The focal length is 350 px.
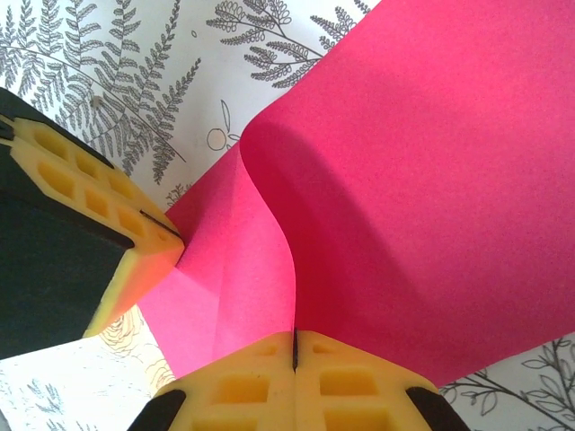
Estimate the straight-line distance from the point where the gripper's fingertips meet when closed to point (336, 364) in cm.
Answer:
2.4

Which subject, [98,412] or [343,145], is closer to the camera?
[343,145]

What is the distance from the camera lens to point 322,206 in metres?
0.106

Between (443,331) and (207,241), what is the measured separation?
82 mm

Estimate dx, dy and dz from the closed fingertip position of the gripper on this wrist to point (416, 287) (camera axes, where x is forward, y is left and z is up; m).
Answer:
(0.002, -0.033, 0.016)

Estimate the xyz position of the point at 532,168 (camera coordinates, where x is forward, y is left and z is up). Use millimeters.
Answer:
(83, -58, 11)

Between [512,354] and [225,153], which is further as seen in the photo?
[225,153]

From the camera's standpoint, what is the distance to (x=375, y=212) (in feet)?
0.326

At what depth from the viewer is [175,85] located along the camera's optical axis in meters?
0.133

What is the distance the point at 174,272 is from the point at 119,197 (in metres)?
0.038

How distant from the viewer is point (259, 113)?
0.381 ft

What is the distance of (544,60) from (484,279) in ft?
0.178

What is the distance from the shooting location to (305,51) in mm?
109

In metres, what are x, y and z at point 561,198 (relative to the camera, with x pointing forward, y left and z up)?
(0.081, -0.063, 0.004)

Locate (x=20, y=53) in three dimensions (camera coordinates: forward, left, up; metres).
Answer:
(0.179, 0.139, 0.084)

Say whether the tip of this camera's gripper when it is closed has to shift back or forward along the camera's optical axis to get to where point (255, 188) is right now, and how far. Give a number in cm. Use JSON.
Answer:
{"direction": "forward", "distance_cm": 2.3}

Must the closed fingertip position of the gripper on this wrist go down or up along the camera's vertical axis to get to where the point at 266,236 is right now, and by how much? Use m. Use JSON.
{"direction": "up", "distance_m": 0.029}

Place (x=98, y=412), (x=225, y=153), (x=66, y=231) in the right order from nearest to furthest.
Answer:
(x=66, y=231), (x=225, y=153), (x=98, y=412)

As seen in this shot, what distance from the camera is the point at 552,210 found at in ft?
0.268

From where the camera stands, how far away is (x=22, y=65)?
179mm

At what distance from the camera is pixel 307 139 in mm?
108

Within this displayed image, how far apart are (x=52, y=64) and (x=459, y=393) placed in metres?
0.214

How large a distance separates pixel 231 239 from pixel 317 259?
0.107 feet

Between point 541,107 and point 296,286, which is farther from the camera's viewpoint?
point 296,286

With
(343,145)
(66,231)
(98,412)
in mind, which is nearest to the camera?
(66,231)

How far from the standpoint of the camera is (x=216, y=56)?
124mm

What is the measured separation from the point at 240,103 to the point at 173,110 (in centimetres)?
3.1
